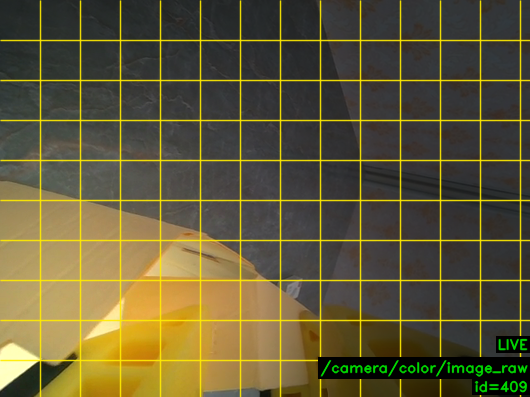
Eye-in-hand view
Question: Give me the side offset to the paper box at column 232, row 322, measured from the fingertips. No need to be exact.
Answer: Approximately 1 cm left.

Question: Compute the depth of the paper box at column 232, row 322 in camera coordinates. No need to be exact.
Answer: Looks like 11 cm.

